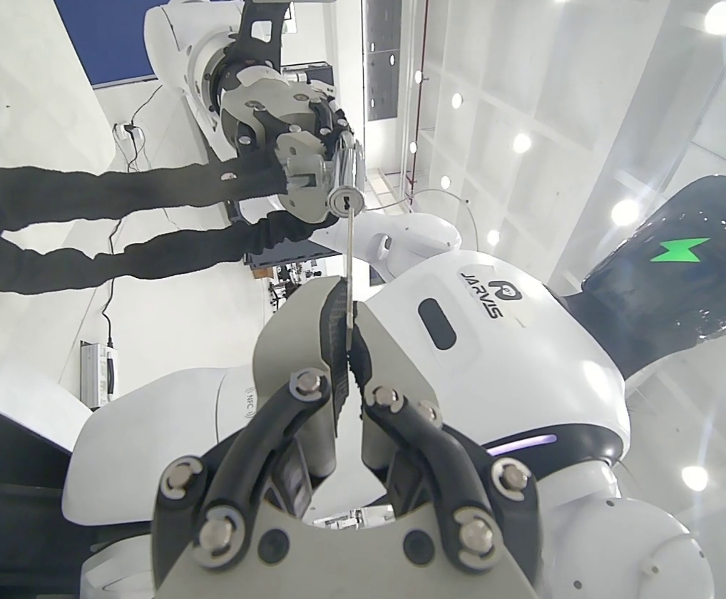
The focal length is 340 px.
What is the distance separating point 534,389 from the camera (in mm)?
301

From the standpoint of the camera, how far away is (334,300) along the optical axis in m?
0.11

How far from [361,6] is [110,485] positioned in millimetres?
7112

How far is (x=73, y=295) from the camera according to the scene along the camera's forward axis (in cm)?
121.6

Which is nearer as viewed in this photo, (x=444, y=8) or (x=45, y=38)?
(x=45, y=38)

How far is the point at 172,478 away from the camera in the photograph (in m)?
0.07

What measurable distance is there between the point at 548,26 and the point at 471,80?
1.57 meters

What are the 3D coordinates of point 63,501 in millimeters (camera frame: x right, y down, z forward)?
(-331, 223, 339)

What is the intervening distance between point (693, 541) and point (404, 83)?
25.050 feet

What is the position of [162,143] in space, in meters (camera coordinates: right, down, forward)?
(-1.446, -1.129, 2.389)

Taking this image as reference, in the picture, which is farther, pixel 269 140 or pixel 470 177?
pixel 470 177

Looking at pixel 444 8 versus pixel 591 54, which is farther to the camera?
pixel 444 8

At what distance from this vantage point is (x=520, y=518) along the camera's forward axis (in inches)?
2.54

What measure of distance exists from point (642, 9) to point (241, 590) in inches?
189.01

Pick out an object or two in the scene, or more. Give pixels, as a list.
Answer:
- thin silver metal key (350, 282)
- silver-barrelled cable lock (346, 201)

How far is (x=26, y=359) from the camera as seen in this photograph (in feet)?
3.10

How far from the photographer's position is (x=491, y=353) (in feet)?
1.03

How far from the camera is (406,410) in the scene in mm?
82
